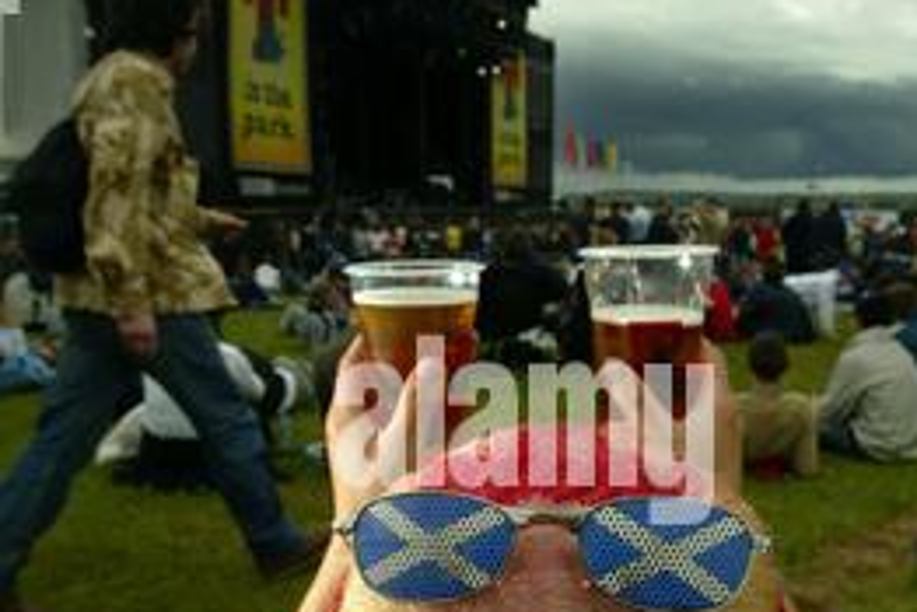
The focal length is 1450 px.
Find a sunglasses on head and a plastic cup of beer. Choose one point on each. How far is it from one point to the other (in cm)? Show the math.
Sunglasses on head: at (603, 533), depth ≈ 49.1 cm
Plastic cup of beer: at (649, 306), depth ≈ 90.9 cm
Gap in the image plane ≈ 13.5 cm
Depth gap = 90.9 − 49.1 = 41.8 cm
Straight-line distance = √(gap in the image plane² + depth gap²) = √(13.5² + 41.8²) = 43.9 cm
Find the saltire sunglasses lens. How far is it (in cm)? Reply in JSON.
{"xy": [666, 554], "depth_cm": 48.6}
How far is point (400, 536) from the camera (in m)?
0.50
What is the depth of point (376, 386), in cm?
83.7
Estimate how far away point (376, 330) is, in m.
0.85
